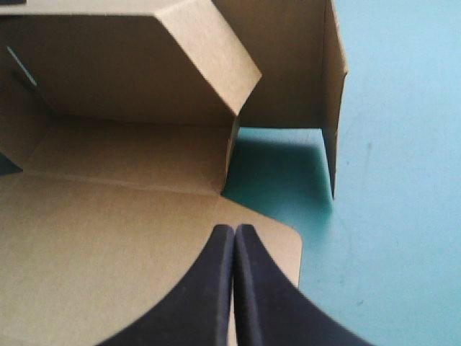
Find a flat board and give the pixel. (109, 238)
